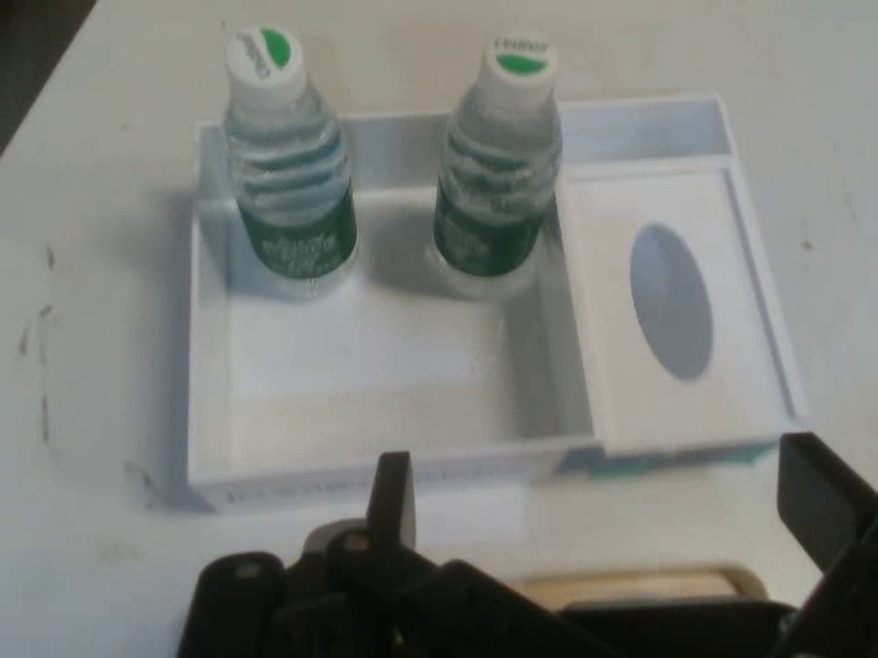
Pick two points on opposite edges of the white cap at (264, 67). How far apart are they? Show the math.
True size ≈ 3.0 cm
Opposite edges: (229, 74), (303, 61)
Size in the image = √((303 - 229)² + (74 - 61)²) = 75 px
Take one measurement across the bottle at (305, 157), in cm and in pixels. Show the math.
True size ≈ 5.6 cm
Opposite edges: (230, 172), (346, 149)
Size in the image = √((346 - 230)² + (172 - 149)²) = 118 px
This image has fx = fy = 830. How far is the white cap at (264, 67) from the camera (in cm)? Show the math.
Distance = focal length · true size / size in the image = 830 · 3.0 / 75 = 33.2 cm
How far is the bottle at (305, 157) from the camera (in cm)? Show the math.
Distance = focal length · true size / size in the image = 830 · 5.6 / 118 = 39.4 cm
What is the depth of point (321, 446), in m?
0.468
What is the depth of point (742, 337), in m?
0.432
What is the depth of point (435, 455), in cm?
39.1
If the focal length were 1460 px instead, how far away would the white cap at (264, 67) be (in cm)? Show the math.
Distance = focal length · true size / size in the image = 1460 · 3.0 / 75 = 58.4 cm
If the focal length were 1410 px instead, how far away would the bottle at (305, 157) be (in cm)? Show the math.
Distance = focal length · true size / size in the image = 1410 · 5.6 / 118 = 66.9 cm
